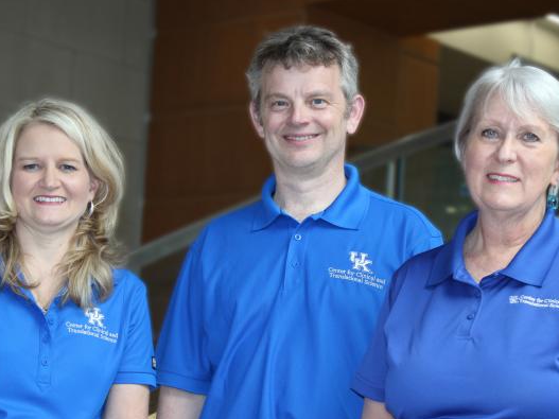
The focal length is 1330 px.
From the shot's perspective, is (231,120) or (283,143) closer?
(283,143)

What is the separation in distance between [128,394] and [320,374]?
0.43 m

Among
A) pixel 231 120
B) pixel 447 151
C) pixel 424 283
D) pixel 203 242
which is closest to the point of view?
pixel 424 283

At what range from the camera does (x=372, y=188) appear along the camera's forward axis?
6.86 metres

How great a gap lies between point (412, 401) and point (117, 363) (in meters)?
0.74

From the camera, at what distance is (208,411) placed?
9.95 ft

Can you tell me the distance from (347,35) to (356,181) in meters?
7.35

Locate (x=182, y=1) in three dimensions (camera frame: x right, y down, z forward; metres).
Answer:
(-0.81, -1.74, 11.09)

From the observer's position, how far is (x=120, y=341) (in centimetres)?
297

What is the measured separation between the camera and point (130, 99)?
36.9ft

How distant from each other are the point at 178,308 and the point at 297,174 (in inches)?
17.6

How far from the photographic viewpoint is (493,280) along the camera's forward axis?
255cm

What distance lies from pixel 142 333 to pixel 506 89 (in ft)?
3.35

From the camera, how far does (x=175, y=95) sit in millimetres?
11126

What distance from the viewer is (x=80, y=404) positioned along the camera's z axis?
2848 mm

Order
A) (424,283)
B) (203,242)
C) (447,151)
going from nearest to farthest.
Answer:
1. (424,283)
2. (203,242)
3. (447,151)

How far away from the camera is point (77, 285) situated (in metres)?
2.92

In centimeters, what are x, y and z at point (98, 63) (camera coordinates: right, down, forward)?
(-151, -121, 1102)

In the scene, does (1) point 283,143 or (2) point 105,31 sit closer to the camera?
(1) point 283,143

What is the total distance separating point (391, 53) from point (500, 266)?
27.3 ft

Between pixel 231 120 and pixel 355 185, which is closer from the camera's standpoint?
pixel 355 185

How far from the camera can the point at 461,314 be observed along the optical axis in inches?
100

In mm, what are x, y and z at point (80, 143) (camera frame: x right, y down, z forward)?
(-444, -146, 2953)
